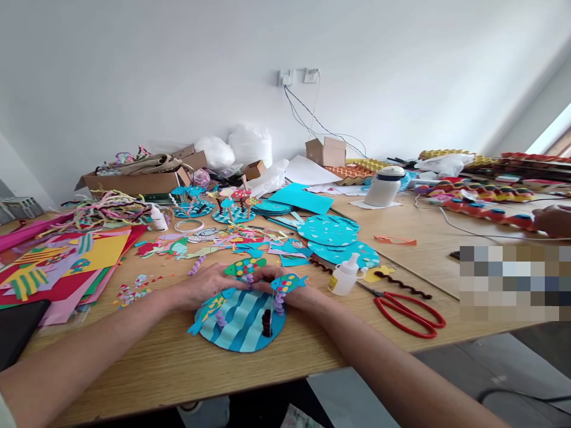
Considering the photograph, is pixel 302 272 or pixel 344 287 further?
pixel 302 272

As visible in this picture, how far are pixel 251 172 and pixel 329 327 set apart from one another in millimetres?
843

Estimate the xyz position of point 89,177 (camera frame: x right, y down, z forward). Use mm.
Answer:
(-661, -168, 485)

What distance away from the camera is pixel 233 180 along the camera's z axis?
1042 mm

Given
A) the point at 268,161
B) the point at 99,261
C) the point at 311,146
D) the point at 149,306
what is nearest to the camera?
the point at 149,306

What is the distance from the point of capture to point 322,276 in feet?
1.326

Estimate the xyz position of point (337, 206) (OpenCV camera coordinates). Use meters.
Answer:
(0.188, -0.039, 0.805)

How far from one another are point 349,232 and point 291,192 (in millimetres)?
324

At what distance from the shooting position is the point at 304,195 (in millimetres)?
788

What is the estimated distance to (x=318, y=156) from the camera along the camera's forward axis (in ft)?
4.043

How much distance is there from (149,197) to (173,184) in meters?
0.125

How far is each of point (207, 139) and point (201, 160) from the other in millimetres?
254

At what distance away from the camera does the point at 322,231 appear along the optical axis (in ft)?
1.844

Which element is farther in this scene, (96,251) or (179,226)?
(179,226)

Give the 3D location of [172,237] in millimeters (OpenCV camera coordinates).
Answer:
(-313, 88, 459)

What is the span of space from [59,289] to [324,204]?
776mm

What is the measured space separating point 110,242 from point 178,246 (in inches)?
7.27

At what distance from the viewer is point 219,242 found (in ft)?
1.518

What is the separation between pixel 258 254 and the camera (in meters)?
0.441

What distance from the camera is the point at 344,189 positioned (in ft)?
3.256

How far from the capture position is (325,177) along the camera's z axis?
1.098 meters

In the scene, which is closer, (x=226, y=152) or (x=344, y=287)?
(x=344, y=287)

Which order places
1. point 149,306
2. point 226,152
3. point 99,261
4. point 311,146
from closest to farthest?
point 149,306, point 99,261, point 226,152, point 311,146
